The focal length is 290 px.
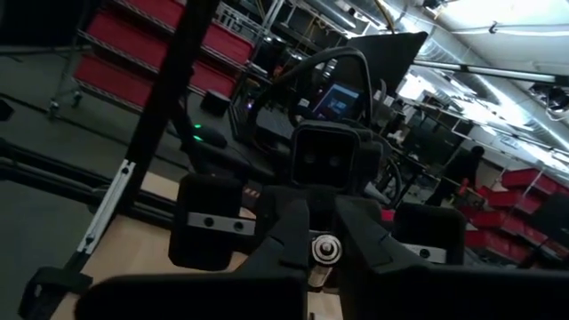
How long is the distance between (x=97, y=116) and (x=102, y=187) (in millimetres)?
2488

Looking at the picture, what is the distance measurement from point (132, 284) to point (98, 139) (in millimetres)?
2669

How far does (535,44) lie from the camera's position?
3.61m

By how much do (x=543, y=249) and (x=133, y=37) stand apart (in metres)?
4.06

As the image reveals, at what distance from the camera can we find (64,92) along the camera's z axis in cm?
230.8

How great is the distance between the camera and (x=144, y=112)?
1.520 feet

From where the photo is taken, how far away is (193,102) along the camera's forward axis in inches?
46.05

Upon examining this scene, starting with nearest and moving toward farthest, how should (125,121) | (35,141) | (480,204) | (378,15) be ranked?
(35,141) → (125,121) → (480,204) → (378,15)

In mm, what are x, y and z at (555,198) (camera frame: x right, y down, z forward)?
(2605, 359, 2772)

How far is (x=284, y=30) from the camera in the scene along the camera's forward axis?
14.654 ft

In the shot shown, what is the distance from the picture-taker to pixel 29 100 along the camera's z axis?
2.24 meters

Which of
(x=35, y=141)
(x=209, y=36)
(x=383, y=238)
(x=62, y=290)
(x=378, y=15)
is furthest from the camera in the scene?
(x=378, y=15)

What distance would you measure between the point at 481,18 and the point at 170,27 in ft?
12.80

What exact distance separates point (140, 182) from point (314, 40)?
14.798ft

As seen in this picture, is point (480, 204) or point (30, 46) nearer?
point (30, 46)

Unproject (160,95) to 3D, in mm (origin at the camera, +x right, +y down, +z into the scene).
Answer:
(-198, -104, 456)

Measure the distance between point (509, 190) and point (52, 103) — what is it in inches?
189.12

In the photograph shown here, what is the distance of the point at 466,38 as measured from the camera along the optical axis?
4276 mm

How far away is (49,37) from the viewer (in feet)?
9.97

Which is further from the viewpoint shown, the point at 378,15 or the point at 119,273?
the point at 378,15

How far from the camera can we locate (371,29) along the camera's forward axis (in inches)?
177.51

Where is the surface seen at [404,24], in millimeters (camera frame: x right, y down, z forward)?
(1781, -2049, 4294)

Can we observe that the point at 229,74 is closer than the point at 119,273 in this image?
No
